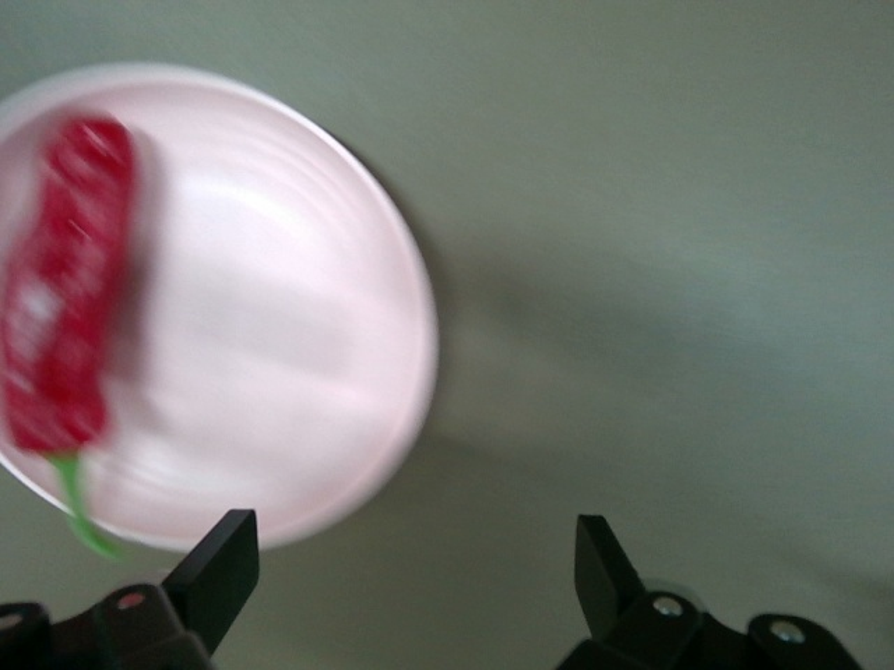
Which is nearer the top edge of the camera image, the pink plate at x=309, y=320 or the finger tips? The pink plate at x=309, y=320
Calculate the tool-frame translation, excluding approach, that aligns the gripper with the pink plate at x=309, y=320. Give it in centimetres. 5.2 centimetres left / 6.5 centimetres up
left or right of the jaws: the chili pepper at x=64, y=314 Left
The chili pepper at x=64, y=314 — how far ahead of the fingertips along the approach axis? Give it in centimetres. 4.3 centimetres
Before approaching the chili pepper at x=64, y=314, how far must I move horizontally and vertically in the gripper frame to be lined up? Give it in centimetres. 13.5 centimetres left / 6.9 centimetres up
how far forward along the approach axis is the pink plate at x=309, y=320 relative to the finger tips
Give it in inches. 3.1 inches
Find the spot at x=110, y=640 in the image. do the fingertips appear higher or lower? Higher
